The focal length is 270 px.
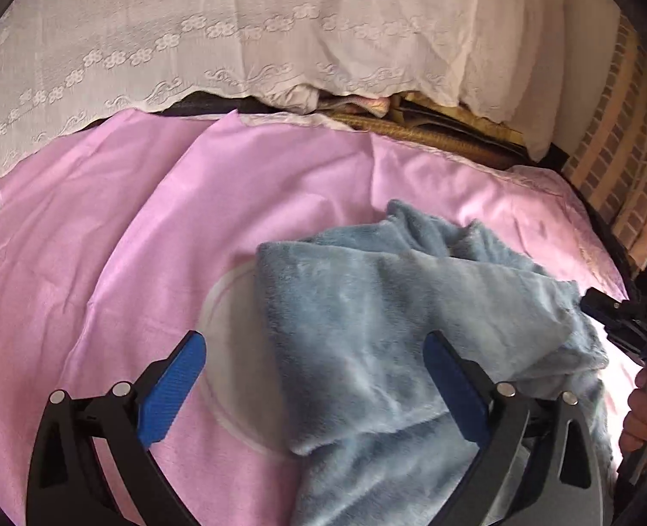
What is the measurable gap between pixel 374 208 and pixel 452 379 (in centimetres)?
24.0

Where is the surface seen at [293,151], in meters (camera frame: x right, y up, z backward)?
(-0.041, 0.153, -0.340)

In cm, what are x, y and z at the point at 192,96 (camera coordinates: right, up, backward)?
(-26.4, 33.9, -41.4)

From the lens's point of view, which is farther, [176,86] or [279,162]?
[176,86]

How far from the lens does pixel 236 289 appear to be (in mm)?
189

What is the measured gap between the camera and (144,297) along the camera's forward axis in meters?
0.17

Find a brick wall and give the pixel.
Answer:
(618, 149)

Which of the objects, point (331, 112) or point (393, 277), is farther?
point (331, 112)

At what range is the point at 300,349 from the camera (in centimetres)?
13.7

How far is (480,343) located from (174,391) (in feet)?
0.60

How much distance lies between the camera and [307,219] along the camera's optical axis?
260mm

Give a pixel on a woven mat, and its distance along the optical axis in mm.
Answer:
(431, 138), 532 mm

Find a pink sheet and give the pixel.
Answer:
(123, 236)

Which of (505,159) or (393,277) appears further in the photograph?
(505,159)

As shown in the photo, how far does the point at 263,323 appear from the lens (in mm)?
175

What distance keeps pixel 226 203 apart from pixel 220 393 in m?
0.19

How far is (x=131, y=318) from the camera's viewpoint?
6.00 inches

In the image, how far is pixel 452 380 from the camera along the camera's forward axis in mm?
80

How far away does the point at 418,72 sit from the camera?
0.41 m

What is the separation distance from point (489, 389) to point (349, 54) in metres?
0.55

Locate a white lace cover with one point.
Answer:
[231, 42]

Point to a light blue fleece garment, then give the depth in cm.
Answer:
(381, 322), 16.9 cm
